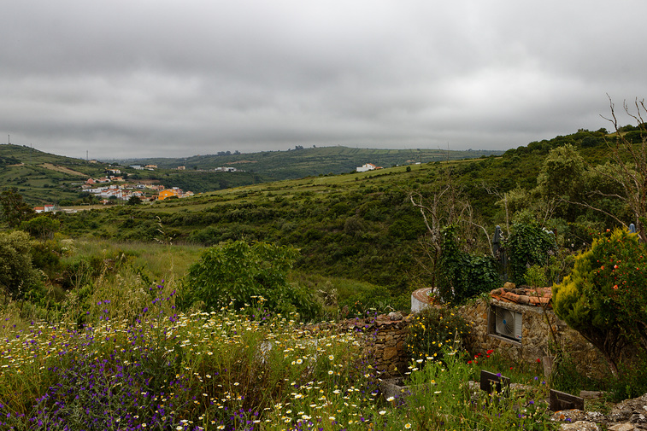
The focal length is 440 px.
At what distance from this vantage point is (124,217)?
39.3m

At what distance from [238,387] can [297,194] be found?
42937mm

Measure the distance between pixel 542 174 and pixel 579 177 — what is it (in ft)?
5.88

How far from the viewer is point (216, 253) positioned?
829cm

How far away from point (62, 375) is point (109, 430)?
661mm

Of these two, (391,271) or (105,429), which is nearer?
(105,429)

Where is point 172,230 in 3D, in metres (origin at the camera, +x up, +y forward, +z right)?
(-1.20, 33.16, -11.85)

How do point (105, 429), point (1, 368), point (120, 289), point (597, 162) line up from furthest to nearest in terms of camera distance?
1. point (597, 162)
2. point (120, 289)
3. point (1, 368)
4. point (105, 429)

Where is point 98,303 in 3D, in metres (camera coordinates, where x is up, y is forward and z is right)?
(-0.99, 4.73, -2.53)

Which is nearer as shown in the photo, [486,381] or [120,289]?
[486,381]

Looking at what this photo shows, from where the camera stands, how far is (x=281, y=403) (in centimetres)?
329

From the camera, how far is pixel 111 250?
14.6 m

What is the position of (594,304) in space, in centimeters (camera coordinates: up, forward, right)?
(-94, 507, 288)

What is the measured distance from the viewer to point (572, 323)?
17.6 feet

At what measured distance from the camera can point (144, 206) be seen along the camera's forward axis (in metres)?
47.8

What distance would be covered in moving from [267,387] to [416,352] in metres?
3.57

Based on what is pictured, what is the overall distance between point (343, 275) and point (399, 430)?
2071cm

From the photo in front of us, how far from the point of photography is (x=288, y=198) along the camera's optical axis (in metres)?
43.7

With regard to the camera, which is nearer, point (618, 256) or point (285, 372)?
point (285, 372)

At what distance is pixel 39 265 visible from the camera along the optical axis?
12.1m

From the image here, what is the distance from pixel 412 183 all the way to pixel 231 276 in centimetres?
3137

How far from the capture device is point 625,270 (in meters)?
4.66

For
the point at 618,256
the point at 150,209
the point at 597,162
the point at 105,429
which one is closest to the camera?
the point at 105,429
